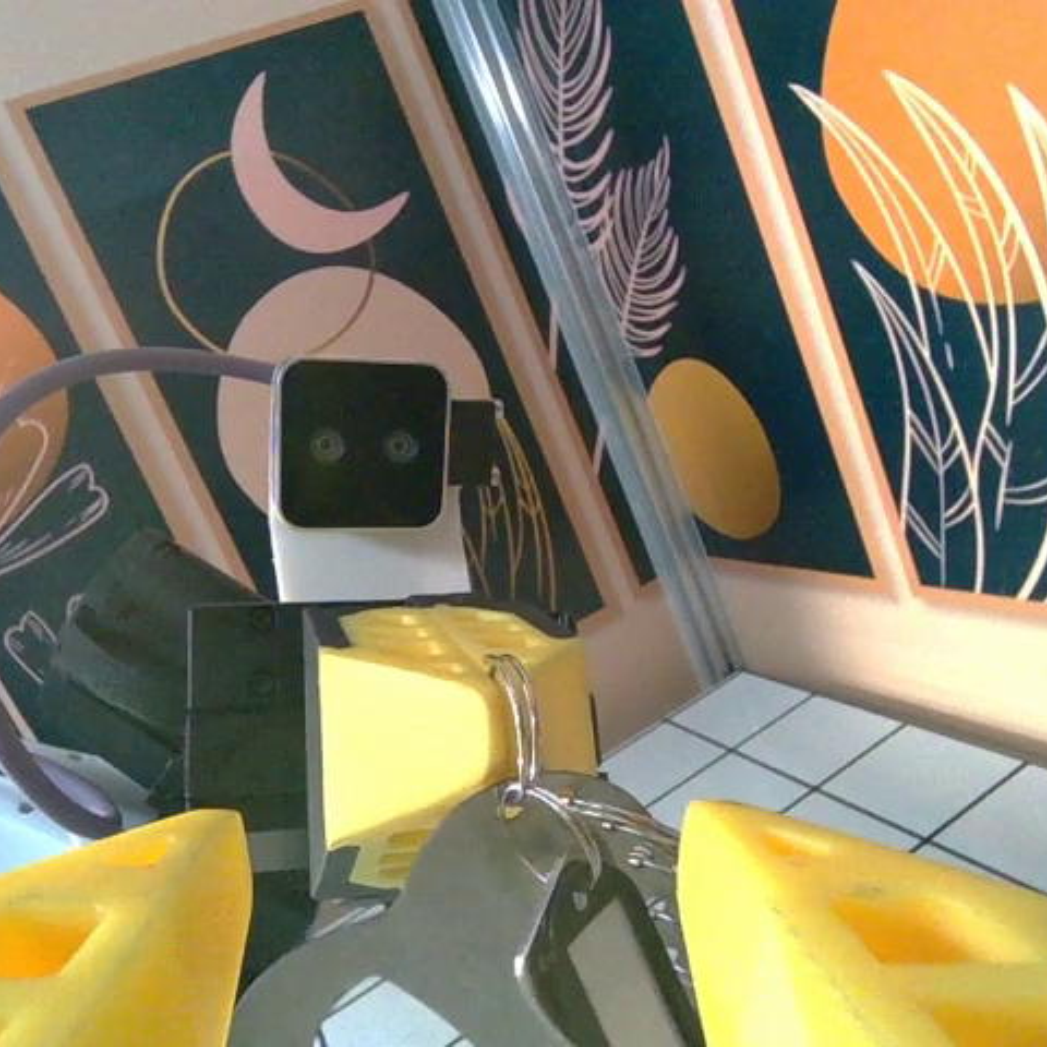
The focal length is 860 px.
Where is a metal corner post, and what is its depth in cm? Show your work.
Location: (587, 328)
Endpoints: (567, 345), (620, 324)
Span in pixels = sqrt((620 - 567)**2 + (345 - 324)**2) = 57 px
Physical span ~ 5.4 cm
Distance = focal length * physical span / span in pixels = 860 * 5.4 / 57 = 81.5 cm
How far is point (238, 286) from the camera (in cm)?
75.0
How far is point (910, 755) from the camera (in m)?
0.639
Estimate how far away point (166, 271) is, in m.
0.729
